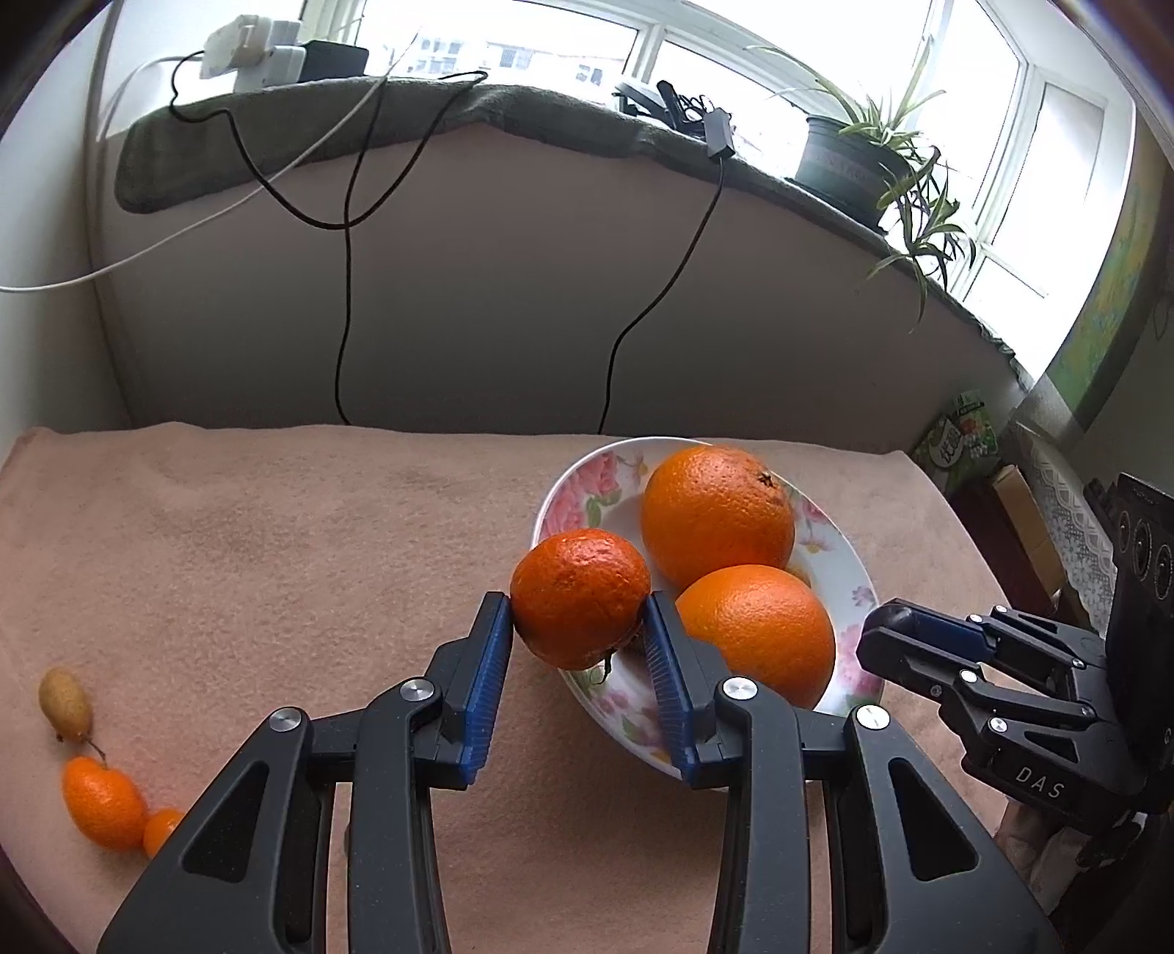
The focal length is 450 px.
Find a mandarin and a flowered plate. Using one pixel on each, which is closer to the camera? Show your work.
Mandarin: at (580, 596), depth: about 10.7 cm
Flowered plate: at (569, 489), depth: about 19.5 cm
Comparison: 10.7 < 19.5
Closer to the camera: mandarin
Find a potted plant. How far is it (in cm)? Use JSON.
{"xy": [852, 162], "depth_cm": 33.9}
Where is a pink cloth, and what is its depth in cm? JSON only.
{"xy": [257, 551], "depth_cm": 15.9}
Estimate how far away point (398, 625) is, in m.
0.161
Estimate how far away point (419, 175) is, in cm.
24.0
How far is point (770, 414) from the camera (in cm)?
51.4
